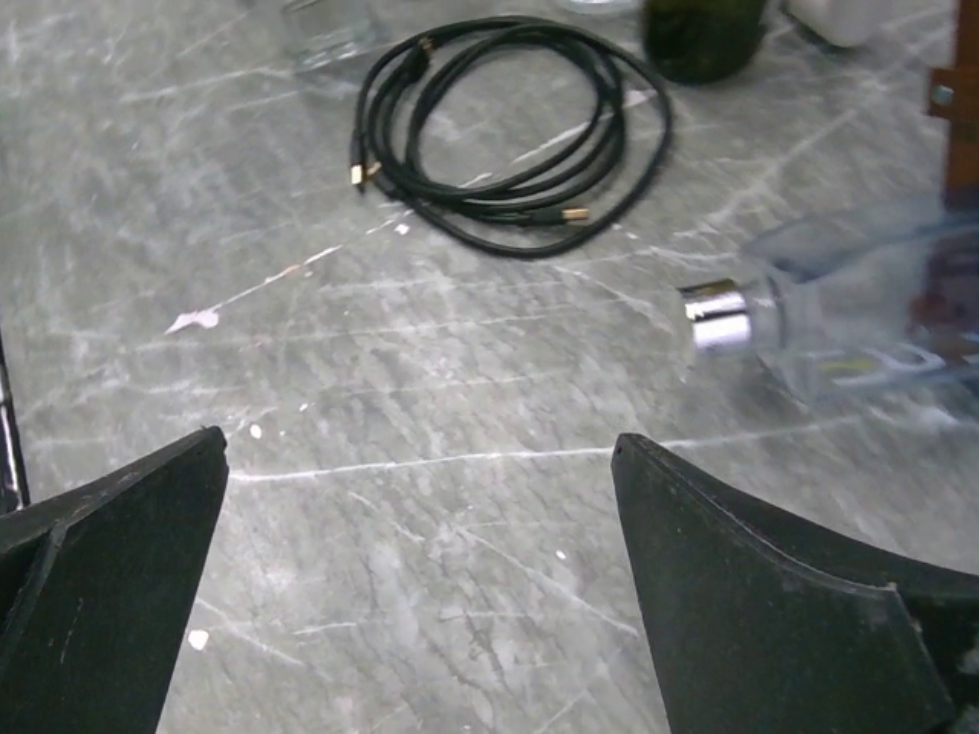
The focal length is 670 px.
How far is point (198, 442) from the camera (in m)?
0.134
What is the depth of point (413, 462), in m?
0.339
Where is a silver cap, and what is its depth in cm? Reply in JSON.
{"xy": [715, 306], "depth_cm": 25.5}
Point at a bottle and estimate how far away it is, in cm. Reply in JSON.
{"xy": [895, 294], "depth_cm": 23.3}
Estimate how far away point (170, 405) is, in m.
0.375
